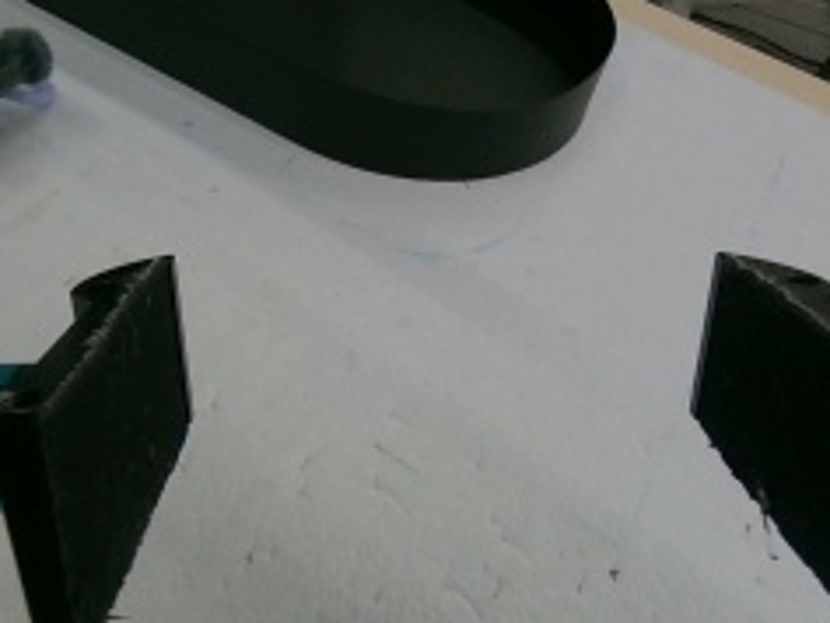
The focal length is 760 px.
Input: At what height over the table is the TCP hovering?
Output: 3.0 inches.
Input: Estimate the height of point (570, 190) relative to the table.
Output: 0.0 inches.
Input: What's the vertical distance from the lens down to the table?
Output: 6.6 inches.
